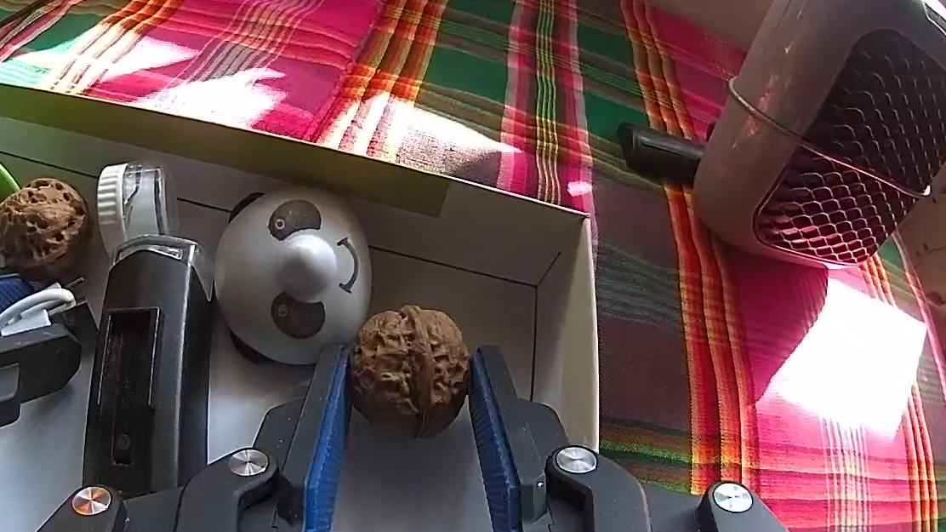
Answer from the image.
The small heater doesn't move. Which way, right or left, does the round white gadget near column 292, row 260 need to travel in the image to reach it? right
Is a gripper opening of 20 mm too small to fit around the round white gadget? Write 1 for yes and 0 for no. 1
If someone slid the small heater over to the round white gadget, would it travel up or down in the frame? down
